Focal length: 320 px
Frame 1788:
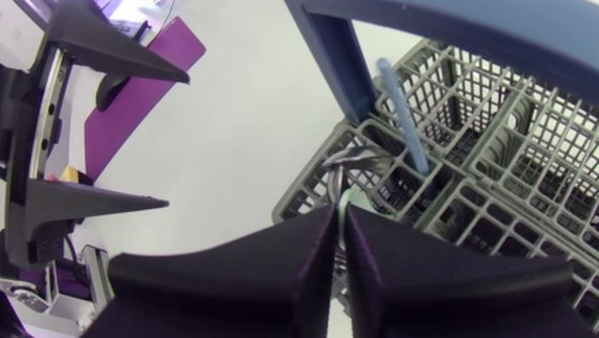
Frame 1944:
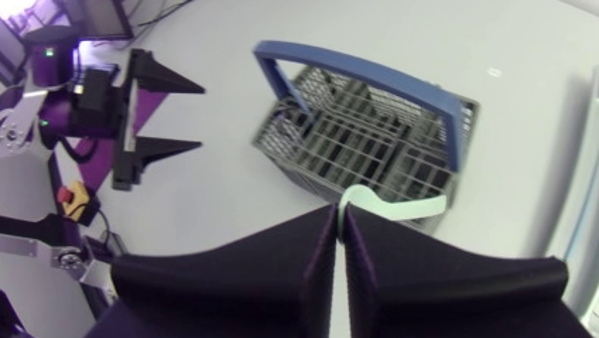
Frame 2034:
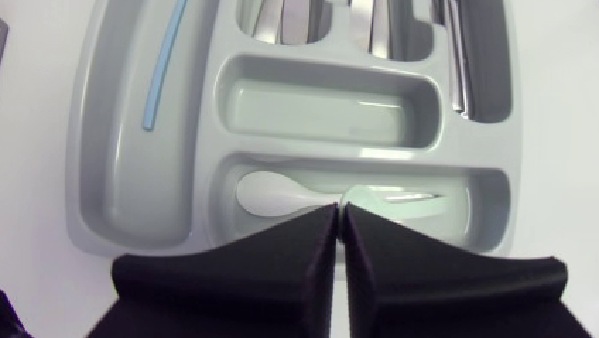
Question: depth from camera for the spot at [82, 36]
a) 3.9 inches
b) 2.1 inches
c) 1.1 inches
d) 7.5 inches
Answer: d

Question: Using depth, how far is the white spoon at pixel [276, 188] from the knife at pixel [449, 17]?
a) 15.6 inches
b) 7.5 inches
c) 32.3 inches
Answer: b

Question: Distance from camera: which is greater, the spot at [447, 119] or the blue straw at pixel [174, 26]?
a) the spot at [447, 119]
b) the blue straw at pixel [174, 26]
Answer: b

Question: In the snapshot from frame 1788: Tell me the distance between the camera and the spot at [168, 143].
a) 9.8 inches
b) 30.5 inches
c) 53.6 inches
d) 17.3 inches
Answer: d

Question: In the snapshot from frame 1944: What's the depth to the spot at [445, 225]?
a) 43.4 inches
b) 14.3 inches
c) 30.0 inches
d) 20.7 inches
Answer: b

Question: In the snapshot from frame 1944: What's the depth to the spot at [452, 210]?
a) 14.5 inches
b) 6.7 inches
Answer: a

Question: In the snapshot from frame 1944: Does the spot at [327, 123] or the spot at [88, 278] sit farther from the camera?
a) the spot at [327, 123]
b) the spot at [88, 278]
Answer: b

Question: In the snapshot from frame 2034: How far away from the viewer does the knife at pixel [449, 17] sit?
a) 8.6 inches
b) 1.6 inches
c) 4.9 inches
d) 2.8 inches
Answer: a

